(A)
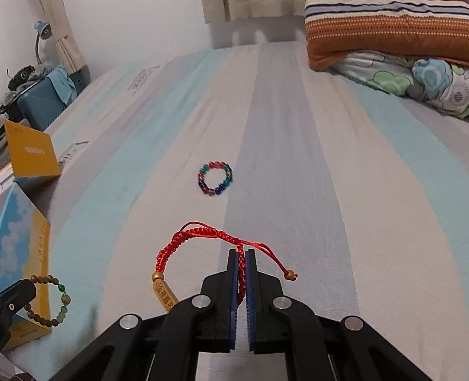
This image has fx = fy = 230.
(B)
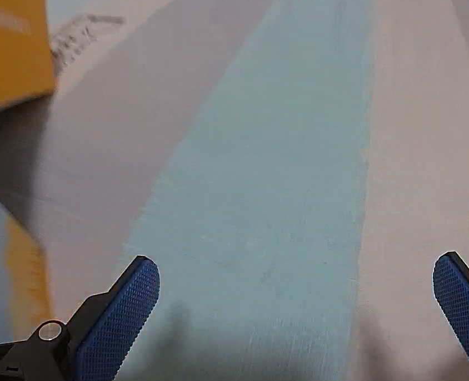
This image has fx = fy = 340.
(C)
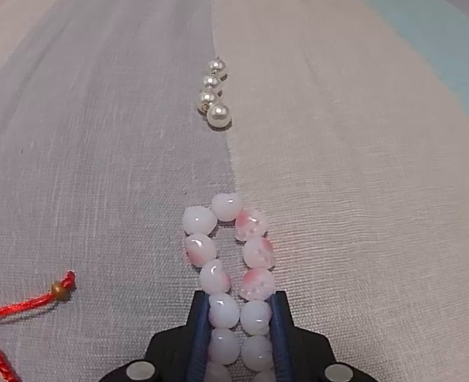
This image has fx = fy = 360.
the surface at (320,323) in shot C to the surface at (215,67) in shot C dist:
14.9 cm
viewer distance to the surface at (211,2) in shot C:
26.5 cm
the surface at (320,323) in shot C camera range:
11.6 cm
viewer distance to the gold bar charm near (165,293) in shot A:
11.9 cm
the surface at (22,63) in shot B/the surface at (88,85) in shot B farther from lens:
the surface at (88,85) in shot B
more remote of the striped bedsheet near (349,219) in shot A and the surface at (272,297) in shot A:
the striped bedsheet near (349,219) in shot A
